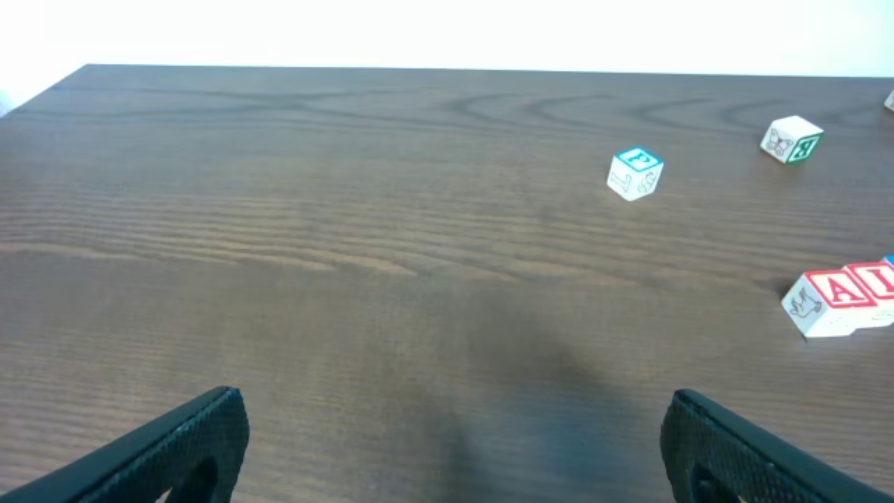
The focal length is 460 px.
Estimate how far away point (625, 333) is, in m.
0.293
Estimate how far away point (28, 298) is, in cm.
32.7
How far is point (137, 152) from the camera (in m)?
0.459
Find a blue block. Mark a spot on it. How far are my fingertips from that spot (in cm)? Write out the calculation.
Where the fingertips would meet: at (445, 412), depth ~ 9.5 cm
Blue block: at (634, 173), depth ~ 36.6 cm
Forward = object depth - fingertip depth = 36.6 - 9.5 = 27.1 cm
Right of the fingertips ~ 15.0 cm
Down from the fingertips ~ -9.7 cm
Straight-line distance = sqrt(forward**2 + right**2 + down**2) = sqrt(27.1**2 + 15.0**2 + (-9.7)**2) = 32.5 cm
